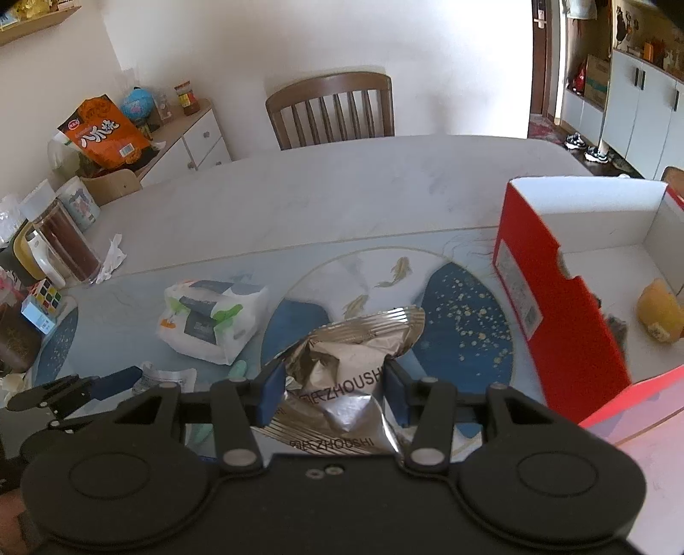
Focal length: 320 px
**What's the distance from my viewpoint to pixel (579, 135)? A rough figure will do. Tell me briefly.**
Depth: 1818 mm.

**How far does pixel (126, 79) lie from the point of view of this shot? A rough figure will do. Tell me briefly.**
It's 890 mm away.

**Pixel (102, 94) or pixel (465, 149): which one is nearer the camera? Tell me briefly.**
The closer one is pixel (465, 149).

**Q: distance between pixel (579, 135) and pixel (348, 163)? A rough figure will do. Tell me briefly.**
My estimate is 2628 mm.

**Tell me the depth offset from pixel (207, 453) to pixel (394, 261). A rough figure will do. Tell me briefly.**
My estimate is 112 mm.

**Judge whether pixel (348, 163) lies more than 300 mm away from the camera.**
yes

